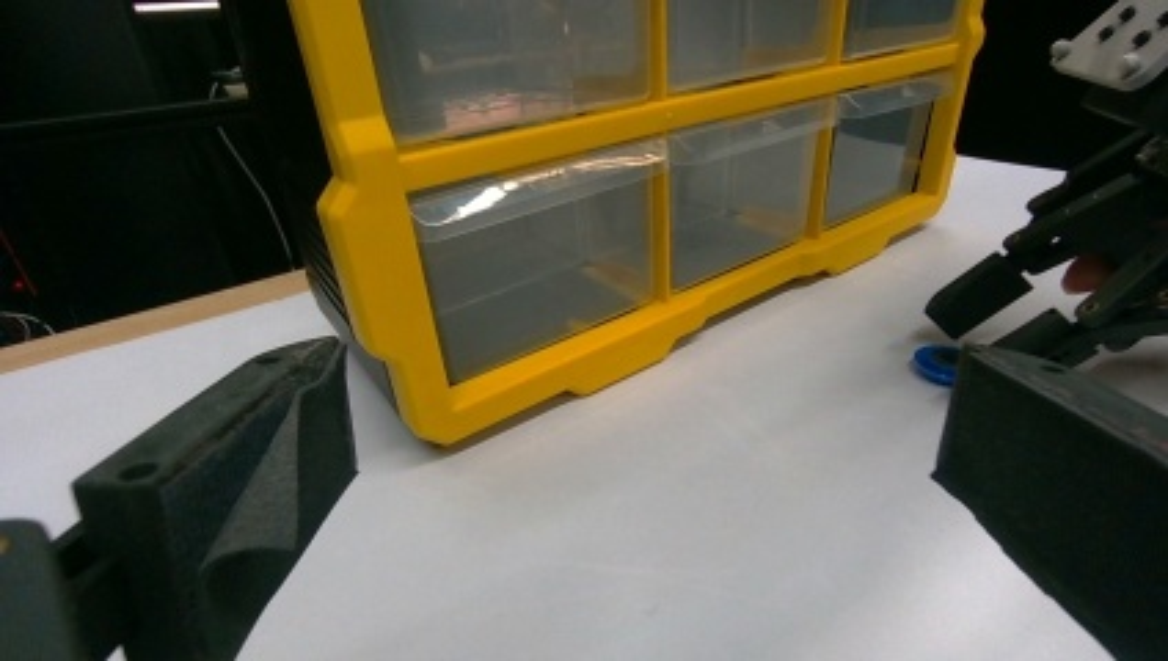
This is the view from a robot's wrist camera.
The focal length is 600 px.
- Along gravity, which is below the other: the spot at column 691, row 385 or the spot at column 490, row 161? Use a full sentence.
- The one that's lower is the spot at column 691, row 385.
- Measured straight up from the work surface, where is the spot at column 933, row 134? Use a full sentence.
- Relative to the work surface, the height of the spot at column 933, row 134 is 69 mm.
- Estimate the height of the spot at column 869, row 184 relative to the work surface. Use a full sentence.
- Measured up from the work surface, the spot at column 869, row 184 is at 46 mm.
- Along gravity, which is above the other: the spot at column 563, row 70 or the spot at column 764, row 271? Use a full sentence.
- Of the spot at column 563, row 70 and the spot at column 764, row 271, the spot at column 563, row 70 is higher.
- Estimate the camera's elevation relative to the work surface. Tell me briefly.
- The camera is 160 mm above the work surface.
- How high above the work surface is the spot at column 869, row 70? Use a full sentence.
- Relative to the work surface, the height of the spot at column 869, row 70 is 118 mm.
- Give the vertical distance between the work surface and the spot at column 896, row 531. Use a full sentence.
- The spot at column 896, row 531 is 0 mm above the work surface.
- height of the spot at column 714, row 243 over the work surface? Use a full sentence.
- The spot at column 714, row 243 is 45 mm above the work surface.
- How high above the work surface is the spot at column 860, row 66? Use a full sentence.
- Relative to the work surface, the height of the spot at column 860, row 66 is 121 mm.
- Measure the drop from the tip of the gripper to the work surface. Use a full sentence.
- To bring its tips level with the work surface, the hand must descend 98 mm.
